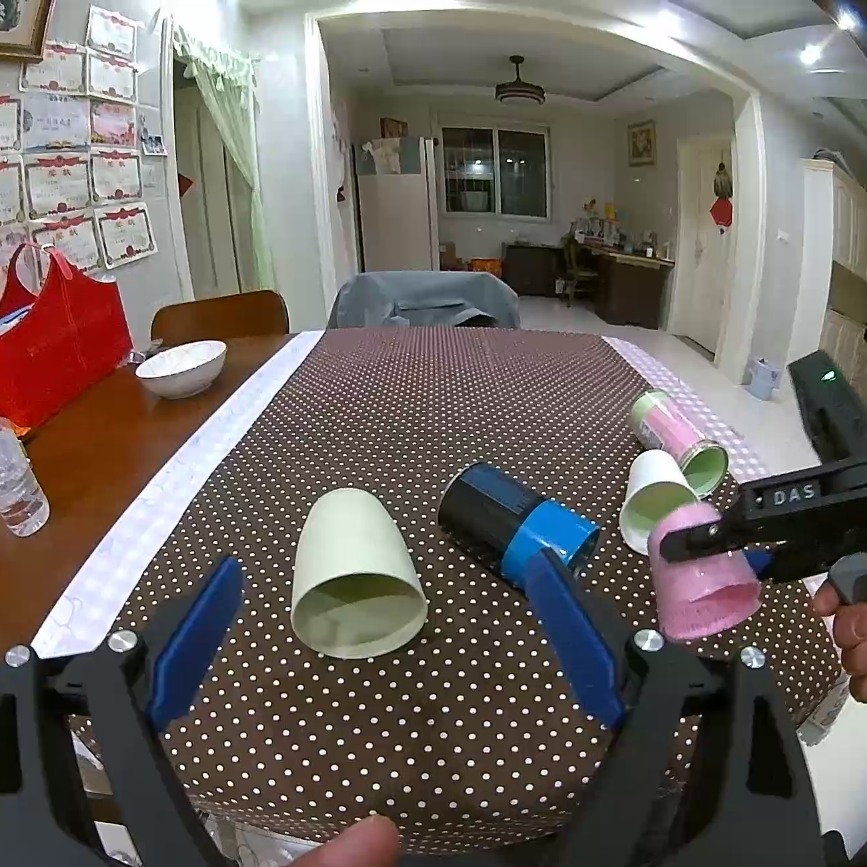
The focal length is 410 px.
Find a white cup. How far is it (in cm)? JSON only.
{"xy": [359, 600], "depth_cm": 27.4}
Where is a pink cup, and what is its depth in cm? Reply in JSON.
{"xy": [711, 594], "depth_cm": 15.8}
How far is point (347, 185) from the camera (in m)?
2.932
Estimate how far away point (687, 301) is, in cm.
303.5
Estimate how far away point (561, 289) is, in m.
4.199
